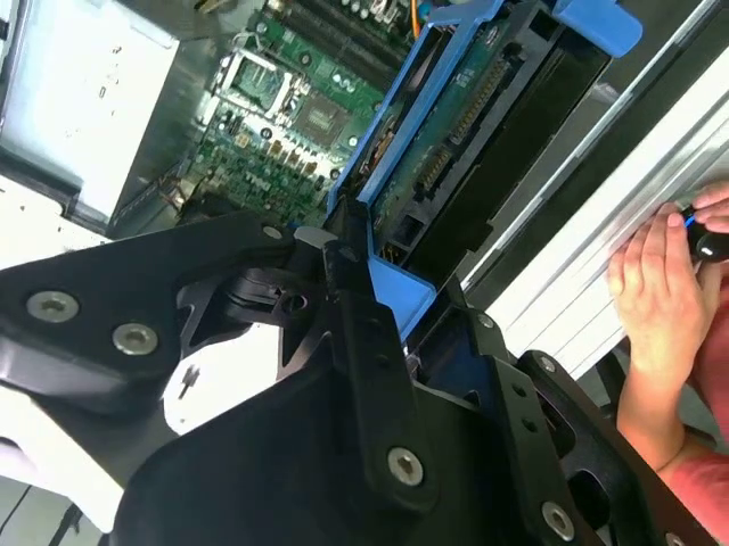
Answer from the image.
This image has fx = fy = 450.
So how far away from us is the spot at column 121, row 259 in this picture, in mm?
79 mm
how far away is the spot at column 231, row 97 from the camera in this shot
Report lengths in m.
0.400 m
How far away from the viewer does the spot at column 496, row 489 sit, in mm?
75 mm
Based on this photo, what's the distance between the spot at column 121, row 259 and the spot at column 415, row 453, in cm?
5.9 cm
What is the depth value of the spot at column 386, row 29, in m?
0.370 m
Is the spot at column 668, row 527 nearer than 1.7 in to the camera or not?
no
